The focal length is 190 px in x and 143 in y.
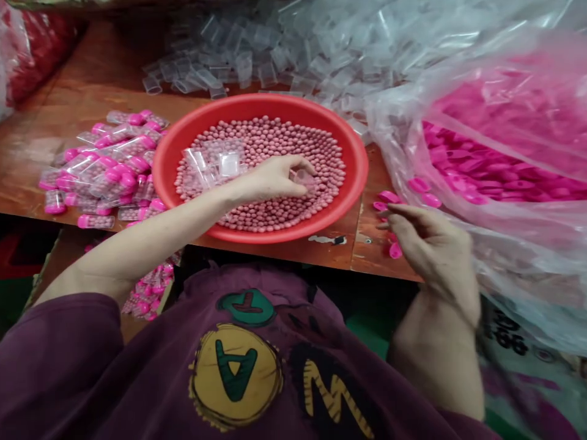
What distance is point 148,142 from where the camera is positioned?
12.67 inches

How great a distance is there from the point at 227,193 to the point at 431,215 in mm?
244

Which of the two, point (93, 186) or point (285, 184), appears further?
point (93, 186)

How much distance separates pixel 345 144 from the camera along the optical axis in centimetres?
33.7

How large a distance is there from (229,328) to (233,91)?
0.620 metres

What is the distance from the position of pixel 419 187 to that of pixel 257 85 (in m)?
0.458

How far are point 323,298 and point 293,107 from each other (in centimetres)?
48.2

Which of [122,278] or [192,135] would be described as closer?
[122,278]

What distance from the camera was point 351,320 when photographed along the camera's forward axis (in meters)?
0.720

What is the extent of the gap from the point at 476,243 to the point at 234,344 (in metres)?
0.437

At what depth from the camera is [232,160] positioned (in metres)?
0.314

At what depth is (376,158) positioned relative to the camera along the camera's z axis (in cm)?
46.3

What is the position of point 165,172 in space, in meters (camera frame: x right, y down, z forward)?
(-0.209, -0.104, 0.276)

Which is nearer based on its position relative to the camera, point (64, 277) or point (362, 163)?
point (64, 277)

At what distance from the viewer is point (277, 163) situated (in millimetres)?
246

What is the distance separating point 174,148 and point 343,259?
409mm

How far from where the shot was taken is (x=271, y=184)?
0.233 meters

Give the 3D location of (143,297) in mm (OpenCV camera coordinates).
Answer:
(-497, 350, 549)

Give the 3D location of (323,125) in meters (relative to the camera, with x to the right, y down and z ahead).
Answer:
(0.046, -0.208, 0.340)

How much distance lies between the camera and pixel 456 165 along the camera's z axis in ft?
1.476

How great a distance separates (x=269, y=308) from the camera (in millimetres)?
266
